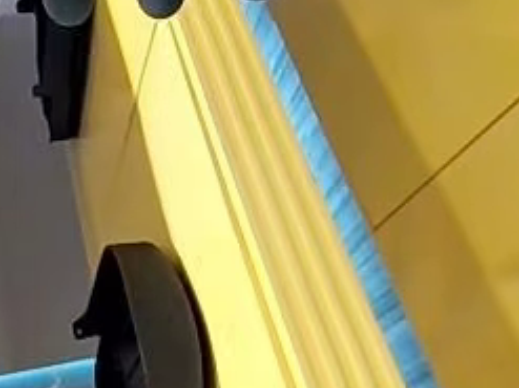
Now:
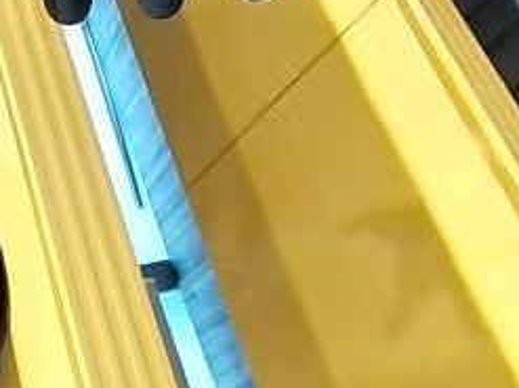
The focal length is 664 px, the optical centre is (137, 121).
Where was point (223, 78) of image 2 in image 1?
[417, 106]
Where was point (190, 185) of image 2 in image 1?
[376, 227]
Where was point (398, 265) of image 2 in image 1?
out of view
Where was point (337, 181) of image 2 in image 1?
out of view
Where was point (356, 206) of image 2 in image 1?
out of view
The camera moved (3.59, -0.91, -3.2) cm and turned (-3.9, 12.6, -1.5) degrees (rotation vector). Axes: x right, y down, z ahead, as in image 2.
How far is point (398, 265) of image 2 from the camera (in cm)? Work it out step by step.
Match in image 1: out of view, so can't triangulate
Depth by eye ≈ 59.1 cm
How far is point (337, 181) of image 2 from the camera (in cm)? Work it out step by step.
Match in image 1: out of view, so can't triangulate
Depth by eye ≈ 65.1 cm
